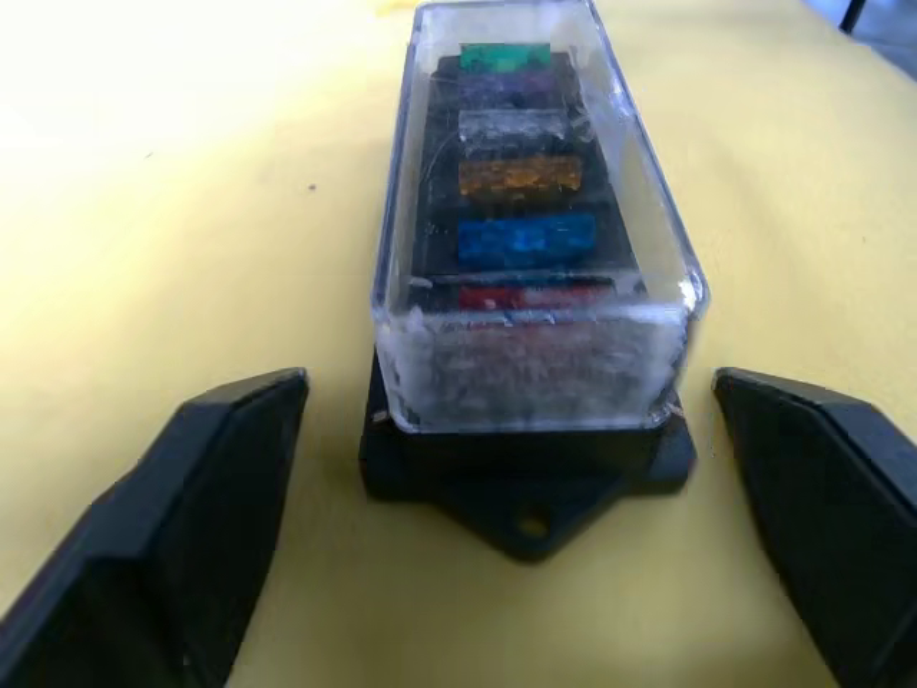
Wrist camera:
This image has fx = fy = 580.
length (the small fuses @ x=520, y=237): 2 centimeters.
